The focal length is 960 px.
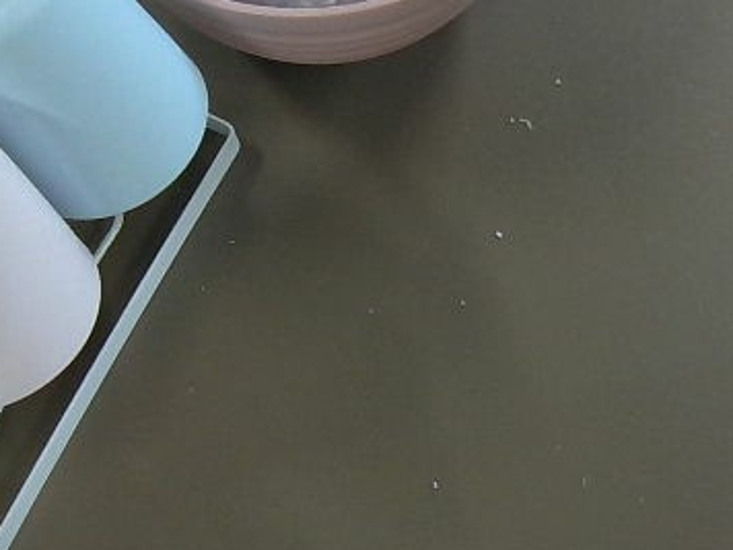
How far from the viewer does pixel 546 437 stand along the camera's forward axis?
15.18 inches

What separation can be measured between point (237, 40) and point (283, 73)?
66 mm

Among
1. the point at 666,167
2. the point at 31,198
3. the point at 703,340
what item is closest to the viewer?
the point at 31,198

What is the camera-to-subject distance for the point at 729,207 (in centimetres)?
41.2

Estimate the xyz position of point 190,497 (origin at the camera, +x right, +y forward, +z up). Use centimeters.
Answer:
(-7.0, 38.8, -8.9)

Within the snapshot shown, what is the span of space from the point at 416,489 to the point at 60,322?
6.04 inches

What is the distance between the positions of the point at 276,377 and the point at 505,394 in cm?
9.5

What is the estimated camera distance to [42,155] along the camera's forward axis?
0.308 meters

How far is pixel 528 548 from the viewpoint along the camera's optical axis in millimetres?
372

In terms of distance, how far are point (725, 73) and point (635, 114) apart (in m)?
0.048

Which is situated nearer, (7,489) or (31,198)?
(31,198)

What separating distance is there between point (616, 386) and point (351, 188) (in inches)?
5.66

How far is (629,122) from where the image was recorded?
429mm

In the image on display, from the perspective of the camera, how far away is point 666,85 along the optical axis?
433mm

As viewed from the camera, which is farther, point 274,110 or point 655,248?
point 274,110

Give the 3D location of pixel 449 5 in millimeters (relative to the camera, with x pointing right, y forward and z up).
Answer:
(33, 379, 106)

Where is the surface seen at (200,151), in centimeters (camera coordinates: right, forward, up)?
(-7.2, 43.0, 5.4)

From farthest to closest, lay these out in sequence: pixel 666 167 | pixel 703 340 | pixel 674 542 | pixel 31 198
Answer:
pixel 666 167, pixel 703 340, pixel 674 542, pixel 31 198

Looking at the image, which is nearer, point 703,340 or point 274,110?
point 703,340

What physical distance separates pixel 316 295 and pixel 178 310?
0.058 metres

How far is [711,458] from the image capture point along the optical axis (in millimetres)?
378

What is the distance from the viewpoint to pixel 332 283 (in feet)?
1.355

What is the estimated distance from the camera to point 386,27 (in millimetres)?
366
